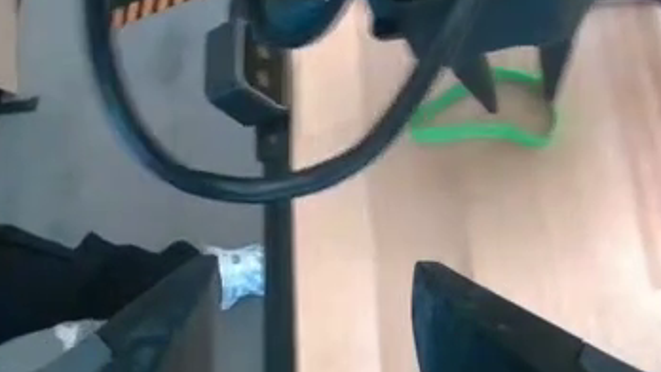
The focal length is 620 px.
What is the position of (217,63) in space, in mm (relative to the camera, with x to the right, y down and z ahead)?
(-61, -66, 325)

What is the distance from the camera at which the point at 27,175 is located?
5.889ft

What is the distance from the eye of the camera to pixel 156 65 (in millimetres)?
1663

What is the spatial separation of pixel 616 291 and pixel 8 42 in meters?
2.280

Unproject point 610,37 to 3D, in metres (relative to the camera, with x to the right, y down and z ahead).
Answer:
(0.124, -0.067, 0.289)

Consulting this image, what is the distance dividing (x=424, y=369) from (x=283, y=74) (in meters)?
0.272

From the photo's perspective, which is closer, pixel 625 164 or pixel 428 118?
pixel 625 164

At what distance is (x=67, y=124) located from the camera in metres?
1.779

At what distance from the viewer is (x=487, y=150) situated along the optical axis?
0.979 ft

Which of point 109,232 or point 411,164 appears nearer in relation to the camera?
point 411,164

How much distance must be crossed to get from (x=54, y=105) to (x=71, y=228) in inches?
18.30

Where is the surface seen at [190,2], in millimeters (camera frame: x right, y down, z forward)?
(-394, -515, 1686)

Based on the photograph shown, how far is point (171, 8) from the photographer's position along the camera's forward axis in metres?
1.714

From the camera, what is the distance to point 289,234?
1.094 ft

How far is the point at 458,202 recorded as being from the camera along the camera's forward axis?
297 millimetres

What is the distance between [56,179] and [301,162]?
1.584 meters

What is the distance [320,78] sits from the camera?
357 millimetres

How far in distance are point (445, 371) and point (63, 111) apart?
1.930 metres

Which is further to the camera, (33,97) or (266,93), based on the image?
(33,97)

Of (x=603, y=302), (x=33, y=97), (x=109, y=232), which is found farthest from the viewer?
(x=33, y=97)

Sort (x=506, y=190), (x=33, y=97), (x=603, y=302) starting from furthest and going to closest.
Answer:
1. (x=33, y=97)
2. (x=506, y=190)
3. (x=603, y=302)

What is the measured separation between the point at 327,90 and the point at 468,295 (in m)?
0.269

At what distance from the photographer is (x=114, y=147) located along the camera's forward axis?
1.638 metres
